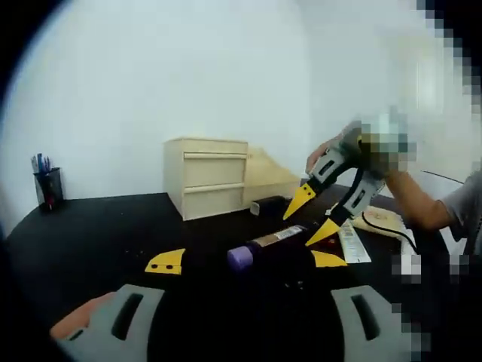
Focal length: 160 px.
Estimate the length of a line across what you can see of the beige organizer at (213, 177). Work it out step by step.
Real size ≈ 14.8 cm
Edges: (223, 139), (236, 210)
Apparent size = √((236 - 223)² + (210 - 139)²) = 72 px
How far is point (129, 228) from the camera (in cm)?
21.0
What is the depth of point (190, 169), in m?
0.260
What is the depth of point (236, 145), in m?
0.305
